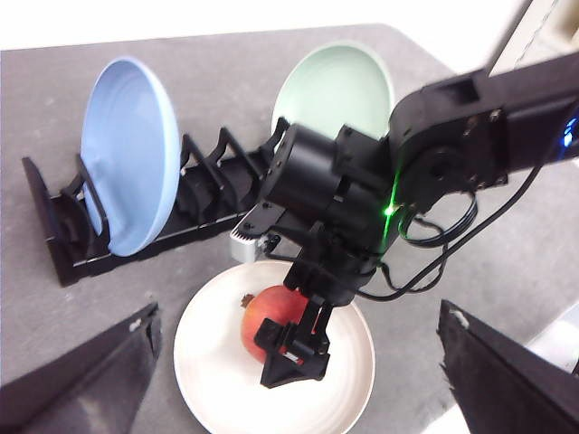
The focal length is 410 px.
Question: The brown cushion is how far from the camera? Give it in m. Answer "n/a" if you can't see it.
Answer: n/a

Question: which is deeper the glossy red pomegranate or point 353,324
Answer "n/a" if you can't see it.
Answer: point 353,324

Question: Tell me the distance from the viewpoint to point 315,364. Give it in m.
Answer: 0.339 meters

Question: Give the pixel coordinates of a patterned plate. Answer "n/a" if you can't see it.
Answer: n/a

Question: Can you see the white plate?
Answer: yes

Question: Locate the pale green plate and estimate the distance from the camera (m). Answer "n/a" if you can't see it.
Answer: 335,89, 0.586 meters

Question: Point to a blue plate. Answer "n/a" if you can't see it.
Answer: 127,154

